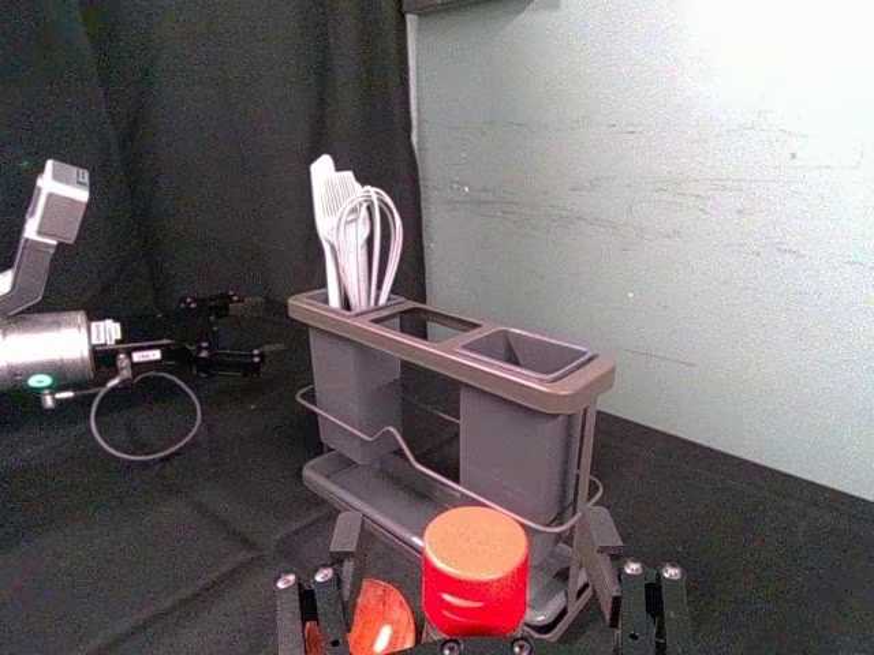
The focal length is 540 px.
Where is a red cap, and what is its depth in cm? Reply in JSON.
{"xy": [474, 575], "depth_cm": 13.2}
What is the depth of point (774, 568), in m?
0.362
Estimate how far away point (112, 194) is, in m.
0.781
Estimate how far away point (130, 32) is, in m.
0.734
